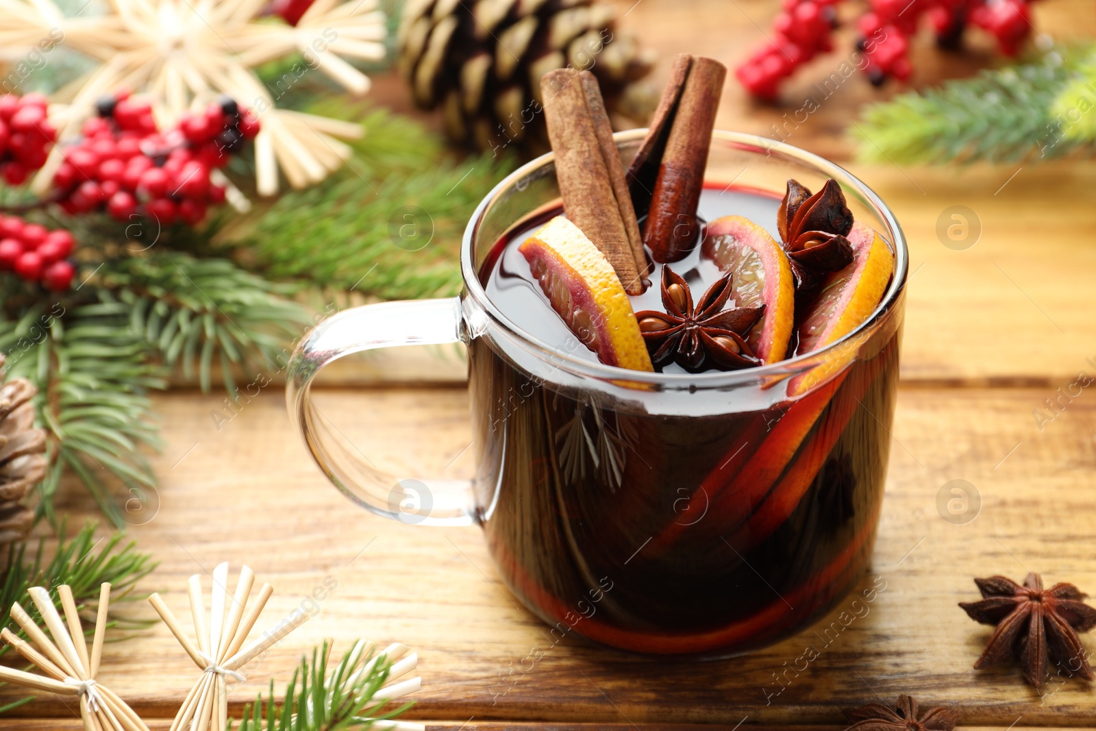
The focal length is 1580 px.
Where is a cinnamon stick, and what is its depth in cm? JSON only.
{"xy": [589, 175], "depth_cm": 31.1}
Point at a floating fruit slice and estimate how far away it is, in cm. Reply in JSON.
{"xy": [586, 294], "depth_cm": 28.4}
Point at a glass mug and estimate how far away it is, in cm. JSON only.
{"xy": [646, 445], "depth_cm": 27.4}
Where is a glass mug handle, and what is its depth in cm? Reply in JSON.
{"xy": [335, 444], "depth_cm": 32.3}
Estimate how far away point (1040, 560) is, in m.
0.329
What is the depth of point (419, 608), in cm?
32.6
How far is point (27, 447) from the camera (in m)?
0.321
